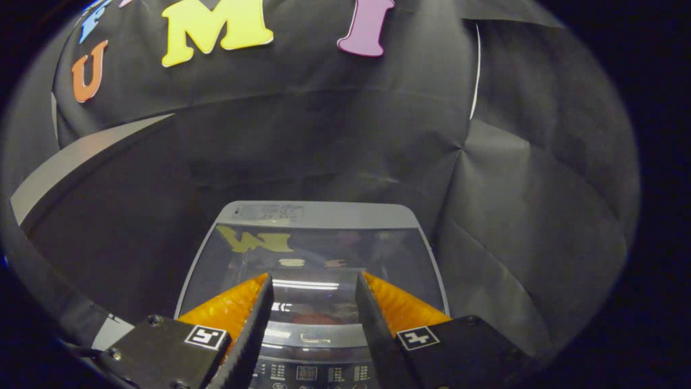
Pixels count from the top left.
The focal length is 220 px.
Operator: What is the distance between the camera and the surface at [146, 262]? Report lengths in inches.
Robot: ~7.4 inches
Operator: Which is nearer to us in this shot, the surface at [408, 309] or the surface at [196, 150]?
Robot: the surface at [408, 309]
Operator: is the surface at [304, 111] closer than 50 inches to the camera
True or false?
Robot: true
Operator: What's the range from the camera to the surface at [336, 145]? Report lengths in inches.
Robot: ~27.7 inches
Operator: Which has the larger depth value, the surface at [153, 208] or the surface at [242, 107]?
Robot: the surface at [242, 107]
Operator: The surface at [153, 208] to the surface at [242, 107], how far? Report lengths in inches.
Robot: ~18.0 inches
Operator: Distance of the surface at [408, 309] relative to the surface at [146, 262]? Report lengths in inches.
Robot: ~12.4 inches
